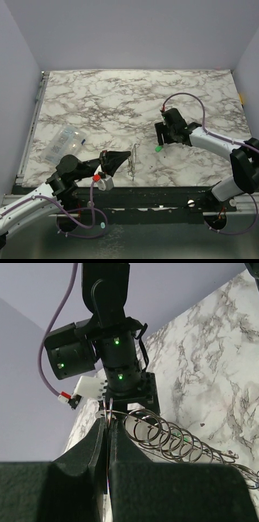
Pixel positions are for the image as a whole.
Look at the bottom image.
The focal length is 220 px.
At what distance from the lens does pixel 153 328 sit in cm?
83.5

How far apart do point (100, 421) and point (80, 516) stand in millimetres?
77

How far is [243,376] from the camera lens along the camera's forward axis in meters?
0.404

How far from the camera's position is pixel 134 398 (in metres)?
0.355

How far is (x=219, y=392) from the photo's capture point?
0.425 metres

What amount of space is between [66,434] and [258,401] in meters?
0.686

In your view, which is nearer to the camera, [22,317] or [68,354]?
[68,354]

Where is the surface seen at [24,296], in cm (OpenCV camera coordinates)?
(-40.3, -36.8, 83.9)

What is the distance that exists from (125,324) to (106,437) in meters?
0.215

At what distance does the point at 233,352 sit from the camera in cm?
45.9

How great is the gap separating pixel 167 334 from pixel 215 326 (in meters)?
0.188

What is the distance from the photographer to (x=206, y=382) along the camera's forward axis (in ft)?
1.526

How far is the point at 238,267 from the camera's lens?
63.4cm

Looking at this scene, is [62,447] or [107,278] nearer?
[107,278]

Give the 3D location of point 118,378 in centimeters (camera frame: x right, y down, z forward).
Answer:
(-1.7, -2.1, 34.1)

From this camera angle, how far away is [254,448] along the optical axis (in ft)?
1.037

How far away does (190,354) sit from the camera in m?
0.564

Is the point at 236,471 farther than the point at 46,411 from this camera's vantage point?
No

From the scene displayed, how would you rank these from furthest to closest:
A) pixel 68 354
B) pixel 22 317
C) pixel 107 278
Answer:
pixel 22 317 → pixel 68 354 → pixel 107 278

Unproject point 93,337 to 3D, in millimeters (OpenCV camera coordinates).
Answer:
(-49, -74, 298)

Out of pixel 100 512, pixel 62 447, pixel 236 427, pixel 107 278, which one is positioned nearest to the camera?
pixel 100 512

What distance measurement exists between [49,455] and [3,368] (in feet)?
1.142

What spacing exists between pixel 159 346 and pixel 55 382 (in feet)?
1.474
